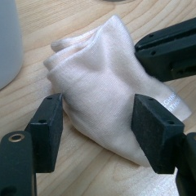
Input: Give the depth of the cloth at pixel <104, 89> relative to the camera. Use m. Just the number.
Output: 0.092
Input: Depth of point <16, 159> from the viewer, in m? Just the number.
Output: 0.053
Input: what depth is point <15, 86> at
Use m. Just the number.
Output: 0.122
